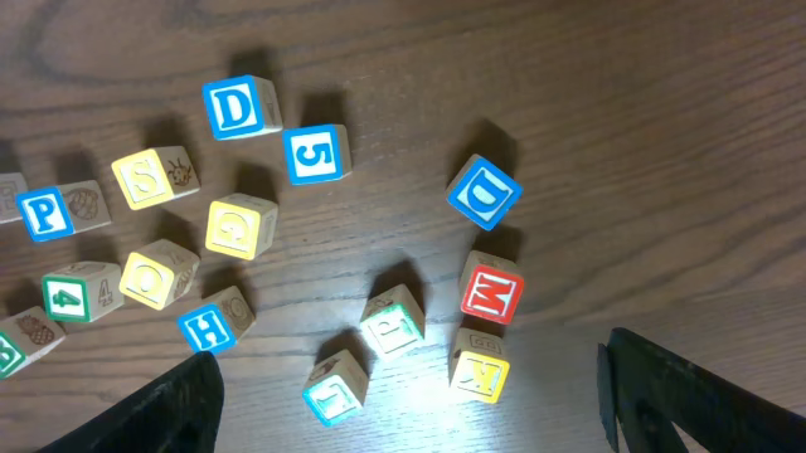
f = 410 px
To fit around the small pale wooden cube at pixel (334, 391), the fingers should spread 4.1 centimetres.
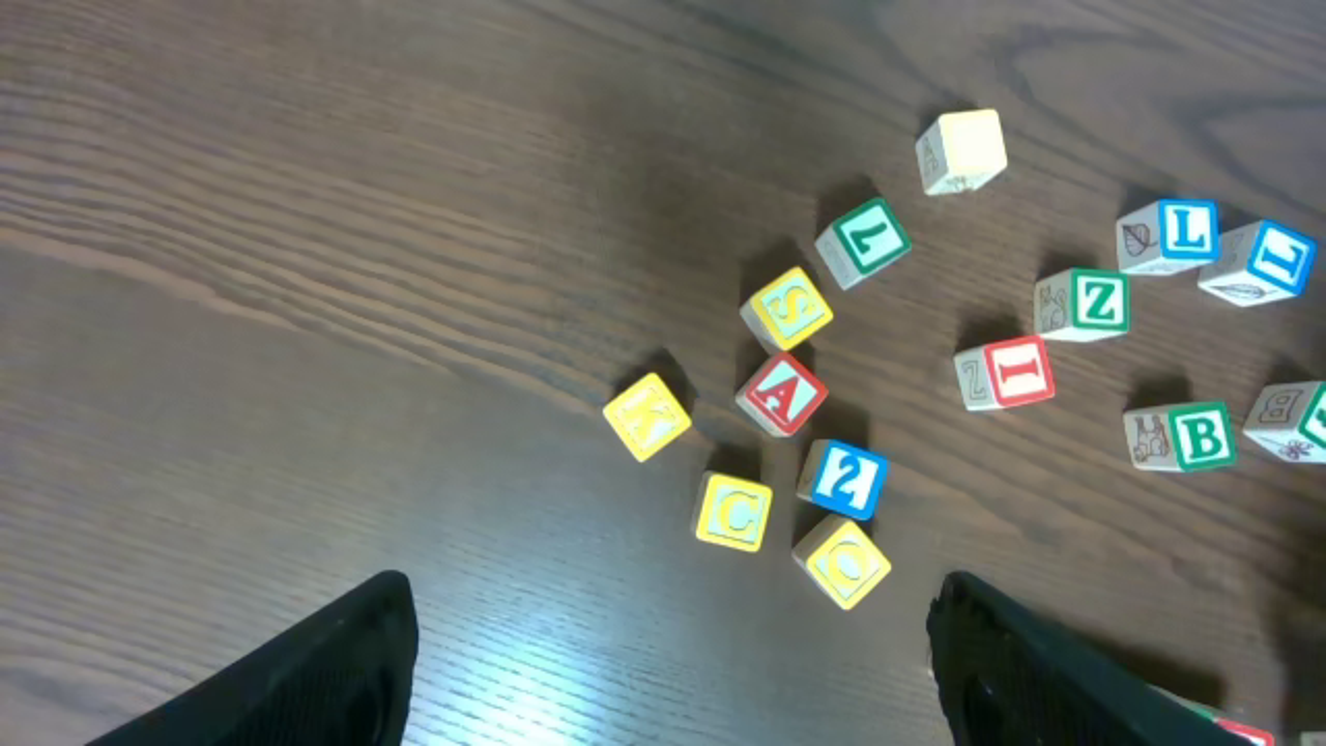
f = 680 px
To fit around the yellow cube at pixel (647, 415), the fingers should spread 3.1 centimetres.
